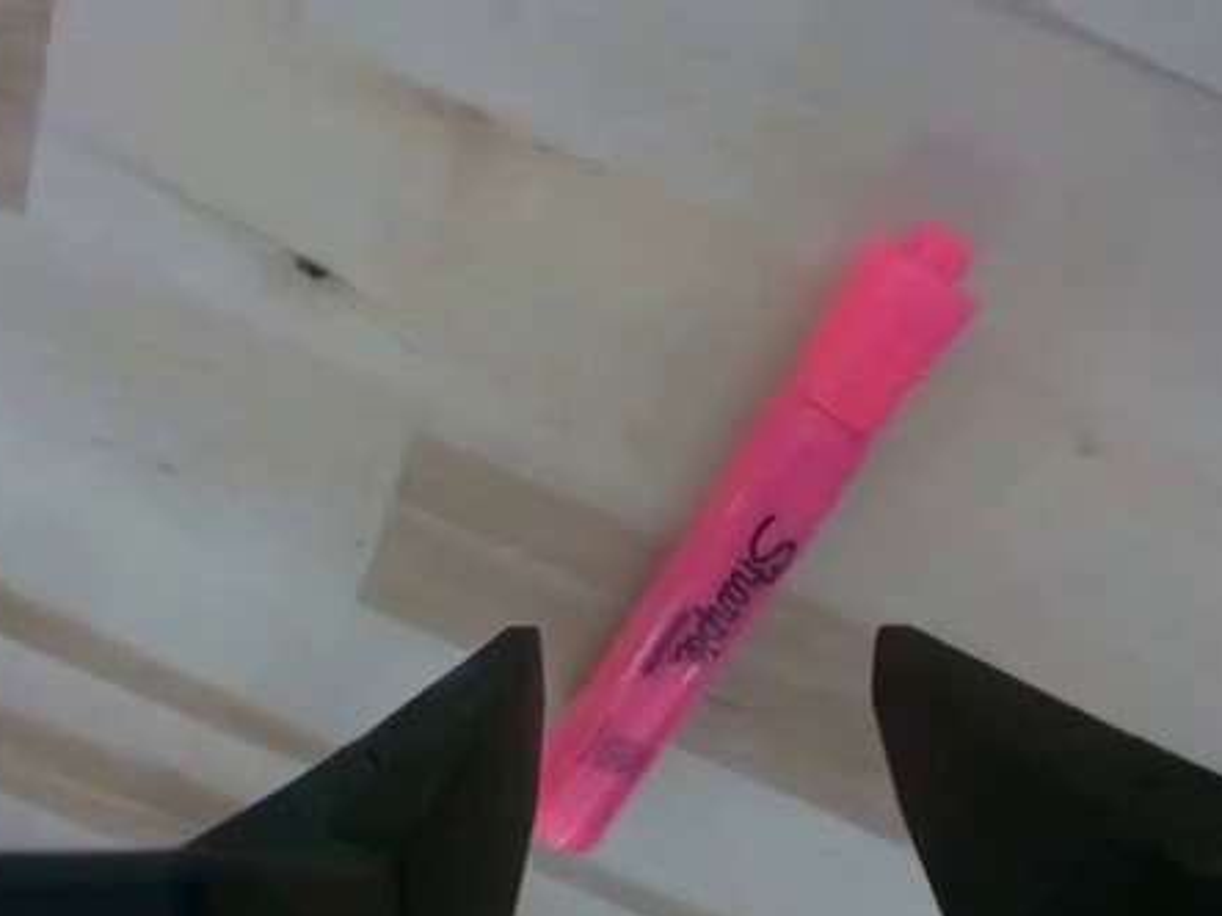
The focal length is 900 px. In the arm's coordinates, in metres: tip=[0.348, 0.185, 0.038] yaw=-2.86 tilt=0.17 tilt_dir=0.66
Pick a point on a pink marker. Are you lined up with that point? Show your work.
Pink marker: at (746, 564)
Spot straight below the gripper: (724, 540)
Offset right in the image ≈ 0.003 m
Offset up in the image ≈ -0.003 m
Image right, in the arm's axes = (cos(yaw), sin(yaw)) = (cos(-2.86), sin(-2.86)) = (-0.961, -0.278)
Image up, in the arm's axes = (-sin(yaw), cos(yaw)) = (0.278, -0.961)
Move = offset right × image right + offset up × image up = 0.003 × (-0.961, -0.278) + (-0.003) × (0.278, -0.961) = (-0.004, 0.002) m
Target = tip + move = (0.348, 0.185) + (-0.004, 0.002) = (0.344, 0.187) m
Length of the move = √((-0.004)² + 0.002²) = 0.004 m
Lined up (within 0.02 m)? 0.004 < 0.02, so yes
